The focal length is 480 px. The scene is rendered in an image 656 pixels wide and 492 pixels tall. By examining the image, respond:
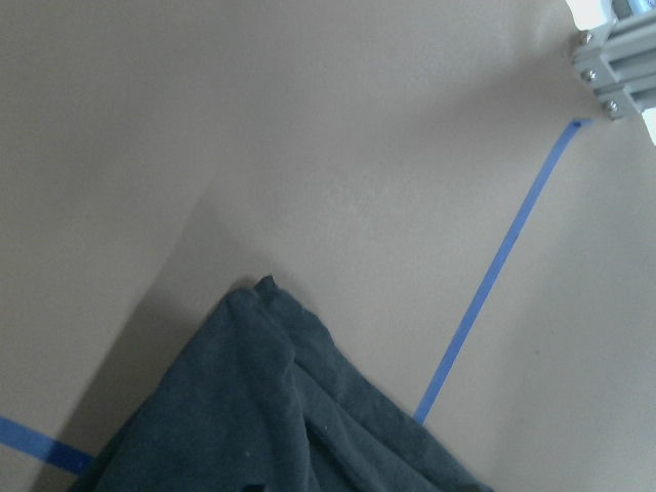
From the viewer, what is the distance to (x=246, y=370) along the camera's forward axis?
242 mm

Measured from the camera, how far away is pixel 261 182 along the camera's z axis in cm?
25.1

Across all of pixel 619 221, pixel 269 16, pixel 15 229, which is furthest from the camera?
pixel 619 221

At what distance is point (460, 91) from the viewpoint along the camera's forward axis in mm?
310

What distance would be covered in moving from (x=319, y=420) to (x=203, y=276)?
4.03 inches

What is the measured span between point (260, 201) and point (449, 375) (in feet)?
0.56

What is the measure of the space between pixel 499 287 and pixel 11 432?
0.952ft

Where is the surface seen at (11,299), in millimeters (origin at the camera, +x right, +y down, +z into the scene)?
(-136, 22, 204)

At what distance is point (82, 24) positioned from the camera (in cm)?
21.2

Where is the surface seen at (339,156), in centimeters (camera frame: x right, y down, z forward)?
(0.6, -5.3, 27.1)

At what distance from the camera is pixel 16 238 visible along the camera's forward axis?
20.4 cm

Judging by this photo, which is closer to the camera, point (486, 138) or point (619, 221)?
point (486, 138)

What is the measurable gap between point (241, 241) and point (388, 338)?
4.32 inches

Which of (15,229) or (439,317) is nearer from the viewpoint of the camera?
(15,229)

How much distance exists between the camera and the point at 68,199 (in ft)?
0.70

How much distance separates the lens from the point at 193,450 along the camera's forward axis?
23.0 centimetres

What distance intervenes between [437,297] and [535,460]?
158mm

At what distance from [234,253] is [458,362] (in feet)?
0.56

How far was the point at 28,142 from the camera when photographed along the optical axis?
204mm

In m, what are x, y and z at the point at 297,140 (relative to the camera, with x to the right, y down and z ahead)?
(-0.017, -0.059, 0.259)

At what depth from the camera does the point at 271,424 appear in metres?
0.24

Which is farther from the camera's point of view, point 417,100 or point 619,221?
point 619,221

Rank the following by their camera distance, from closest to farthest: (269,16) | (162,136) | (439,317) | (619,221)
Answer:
(162,136), (269,16), (439,317), (619,221)
